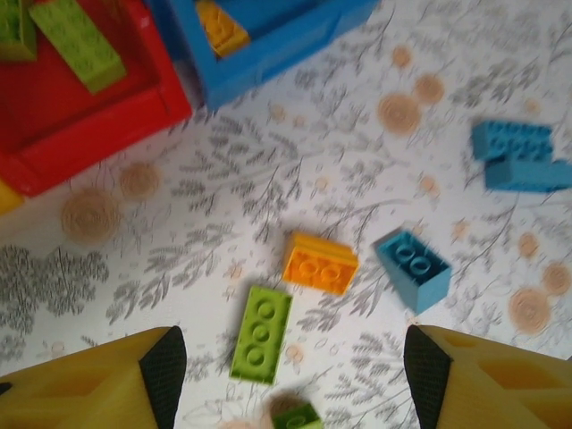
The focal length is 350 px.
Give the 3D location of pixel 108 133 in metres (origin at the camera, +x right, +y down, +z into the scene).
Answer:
(-0.116, -0.052, 0.222)

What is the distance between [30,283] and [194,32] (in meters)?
0.198

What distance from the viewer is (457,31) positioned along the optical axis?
32.7cm

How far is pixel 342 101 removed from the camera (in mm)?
296

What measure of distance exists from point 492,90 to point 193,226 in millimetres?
298

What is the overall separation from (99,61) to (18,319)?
0.611 feet

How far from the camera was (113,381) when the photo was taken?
6.4 cm

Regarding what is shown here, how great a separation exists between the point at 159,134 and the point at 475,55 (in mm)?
296

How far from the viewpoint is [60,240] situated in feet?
0.797

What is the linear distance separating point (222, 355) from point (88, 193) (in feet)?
0.498

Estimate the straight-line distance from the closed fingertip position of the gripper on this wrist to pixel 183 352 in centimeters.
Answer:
3.0

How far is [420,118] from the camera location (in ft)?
1.004

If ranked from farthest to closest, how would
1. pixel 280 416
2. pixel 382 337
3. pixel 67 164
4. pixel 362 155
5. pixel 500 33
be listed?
pixel 500 33 > pixel 362 155 > pixel 382 337 > pixel 280 416 > pixel 67 164

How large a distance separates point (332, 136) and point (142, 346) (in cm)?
24.1

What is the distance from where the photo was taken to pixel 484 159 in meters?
0.302

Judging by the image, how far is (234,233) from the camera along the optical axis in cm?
26.4

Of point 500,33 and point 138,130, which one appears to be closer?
point 138,130

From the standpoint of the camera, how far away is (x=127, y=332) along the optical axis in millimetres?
241

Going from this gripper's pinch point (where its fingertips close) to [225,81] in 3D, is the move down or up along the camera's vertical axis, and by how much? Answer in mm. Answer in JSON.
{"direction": "up", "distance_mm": 120}

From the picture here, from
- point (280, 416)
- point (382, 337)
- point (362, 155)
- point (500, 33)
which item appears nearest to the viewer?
point (280, 416)

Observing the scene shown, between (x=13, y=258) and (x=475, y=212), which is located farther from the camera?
(x=475, y=212)

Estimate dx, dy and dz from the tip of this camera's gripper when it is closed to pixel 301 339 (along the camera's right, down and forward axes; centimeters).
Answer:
(0.8, 5.8, 16.6)

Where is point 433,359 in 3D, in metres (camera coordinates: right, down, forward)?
(0.032, 0.032, 0.077)

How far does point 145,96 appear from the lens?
22.3cm

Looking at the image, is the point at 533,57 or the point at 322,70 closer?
the point at 322,70

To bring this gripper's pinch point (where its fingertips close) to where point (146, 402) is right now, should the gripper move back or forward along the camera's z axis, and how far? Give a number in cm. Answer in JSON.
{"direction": "back", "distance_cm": 2.3}

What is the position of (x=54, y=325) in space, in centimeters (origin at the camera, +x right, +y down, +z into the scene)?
(-16.0, 7.5, 23.4)
